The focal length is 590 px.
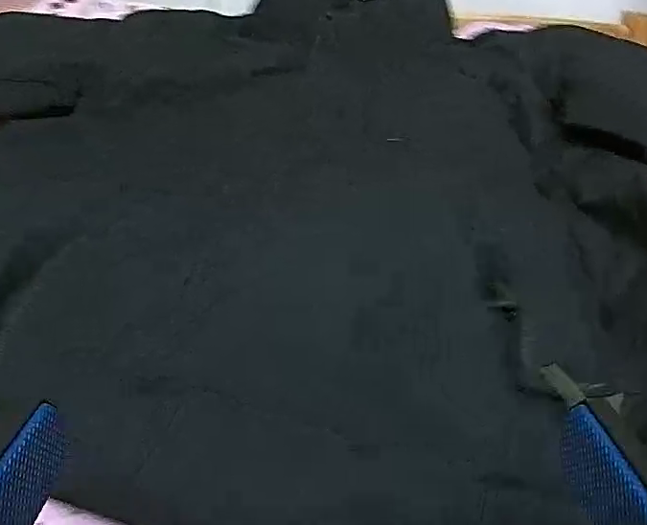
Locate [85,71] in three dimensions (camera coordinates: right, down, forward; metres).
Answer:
(-0.218, -0.174, 0.494)

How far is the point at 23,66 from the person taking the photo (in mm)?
494

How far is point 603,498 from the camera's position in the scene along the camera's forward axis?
0.294 ft

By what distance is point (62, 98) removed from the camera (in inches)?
18.25

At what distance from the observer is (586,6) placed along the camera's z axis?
2.760ft

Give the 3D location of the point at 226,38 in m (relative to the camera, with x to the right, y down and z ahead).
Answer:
(-0.105, -0.244, 0.609)

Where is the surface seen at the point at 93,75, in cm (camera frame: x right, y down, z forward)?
(-20.8, -16.9, 49.0)

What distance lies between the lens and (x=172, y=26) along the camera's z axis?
1.980 feet

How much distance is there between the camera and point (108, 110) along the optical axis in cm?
44.2

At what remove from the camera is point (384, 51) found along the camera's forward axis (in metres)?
0.560

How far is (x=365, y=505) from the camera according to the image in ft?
0.581

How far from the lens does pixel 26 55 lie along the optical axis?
0.504 m
